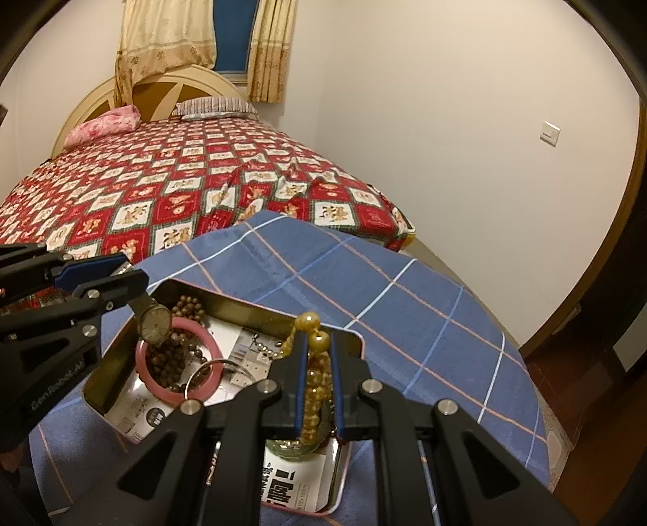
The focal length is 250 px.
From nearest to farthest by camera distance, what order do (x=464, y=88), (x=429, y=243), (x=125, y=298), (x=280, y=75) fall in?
1. (x=125, y=298)
2. (x=464, y=88)
3. (x=429, y=243)
4. (x=280, y=75)

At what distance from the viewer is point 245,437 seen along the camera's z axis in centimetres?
5.2

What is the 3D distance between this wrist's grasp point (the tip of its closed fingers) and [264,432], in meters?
0.070

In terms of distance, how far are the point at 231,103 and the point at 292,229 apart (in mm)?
1712

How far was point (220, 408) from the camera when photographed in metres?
0.069

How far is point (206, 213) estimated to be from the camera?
39.0cm

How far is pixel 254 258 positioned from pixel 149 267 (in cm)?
14.3

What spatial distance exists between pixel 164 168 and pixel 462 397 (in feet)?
2.654

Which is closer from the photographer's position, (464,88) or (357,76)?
(464,88)

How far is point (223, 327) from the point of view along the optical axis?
9.30 inches

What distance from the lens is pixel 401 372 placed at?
0.229m

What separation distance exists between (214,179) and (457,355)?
54.4 cm

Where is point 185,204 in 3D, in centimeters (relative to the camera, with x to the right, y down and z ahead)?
(-23.5, -12.9, 39.0)

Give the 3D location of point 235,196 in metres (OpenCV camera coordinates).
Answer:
(-0.153, -0.151, 0.436)

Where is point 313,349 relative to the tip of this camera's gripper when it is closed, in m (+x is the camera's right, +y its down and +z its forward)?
(-0.002, 0.000, -0.011)

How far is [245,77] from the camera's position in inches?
61.73

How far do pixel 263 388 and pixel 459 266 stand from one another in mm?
1430

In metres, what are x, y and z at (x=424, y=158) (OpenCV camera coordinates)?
(0.649, -0.698, 1.256)

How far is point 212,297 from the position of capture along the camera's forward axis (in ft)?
0.712

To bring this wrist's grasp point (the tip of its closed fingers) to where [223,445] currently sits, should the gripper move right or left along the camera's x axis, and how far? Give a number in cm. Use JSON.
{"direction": "left", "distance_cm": 2.4}

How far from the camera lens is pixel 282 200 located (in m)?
0.452

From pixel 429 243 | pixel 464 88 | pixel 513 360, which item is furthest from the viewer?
pixel 429 243

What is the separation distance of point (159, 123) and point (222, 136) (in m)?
0.984

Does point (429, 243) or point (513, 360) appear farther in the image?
point (429, 243)

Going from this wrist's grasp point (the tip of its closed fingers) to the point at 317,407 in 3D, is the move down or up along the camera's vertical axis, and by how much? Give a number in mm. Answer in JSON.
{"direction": "down", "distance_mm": 43}

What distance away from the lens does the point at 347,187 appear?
58.0 cm

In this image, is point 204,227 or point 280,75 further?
point 280,75
